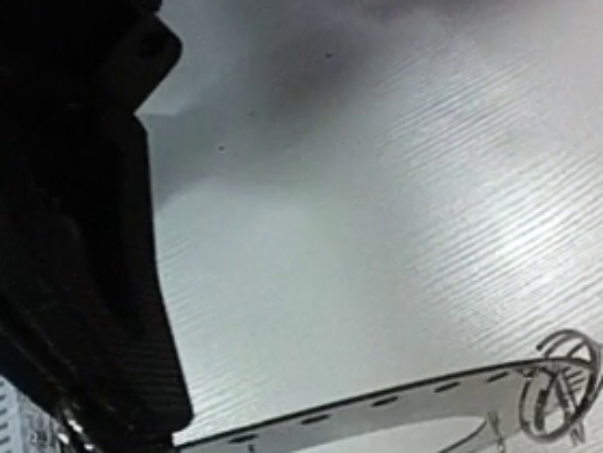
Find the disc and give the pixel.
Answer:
(384, 408)

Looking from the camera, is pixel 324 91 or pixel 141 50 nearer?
pixel 141 50

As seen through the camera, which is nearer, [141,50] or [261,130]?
[141,50]

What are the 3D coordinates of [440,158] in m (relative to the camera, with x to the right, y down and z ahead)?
(0.083, -0.039, 0.432)

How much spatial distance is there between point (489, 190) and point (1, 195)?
1.113ft

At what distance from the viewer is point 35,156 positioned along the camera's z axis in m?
0.137

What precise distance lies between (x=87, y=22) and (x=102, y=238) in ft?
0.154

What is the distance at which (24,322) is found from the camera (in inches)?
4.37

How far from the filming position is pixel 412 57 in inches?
18.64

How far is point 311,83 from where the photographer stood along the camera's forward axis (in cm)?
50.3

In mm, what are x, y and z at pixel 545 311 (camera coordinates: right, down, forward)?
(126, 44, 365)

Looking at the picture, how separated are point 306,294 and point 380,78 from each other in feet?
0.499

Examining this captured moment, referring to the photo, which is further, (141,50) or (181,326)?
(181,326)

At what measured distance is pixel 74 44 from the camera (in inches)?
5.81

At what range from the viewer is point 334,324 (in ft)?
1.361

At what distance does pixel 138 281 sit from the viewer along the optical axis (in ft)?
0.425

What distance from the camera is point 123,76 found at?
0.156 m
